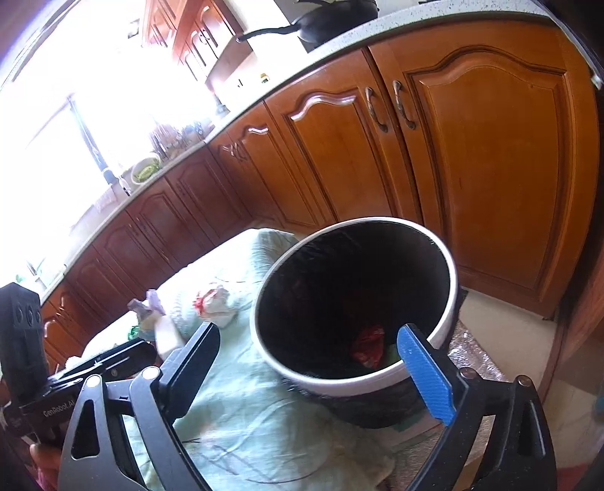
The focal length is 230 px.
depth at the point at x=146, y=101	1.4 meters
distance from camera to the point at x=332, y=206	0.9 meters
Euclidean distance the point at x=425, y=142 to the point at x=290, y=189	0.7 meters
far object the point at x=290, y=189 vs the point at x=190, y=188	the point at x=190, y=188
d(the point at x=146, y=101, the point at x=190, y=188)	1.3 meters
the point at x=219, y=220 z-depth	1.6 meters
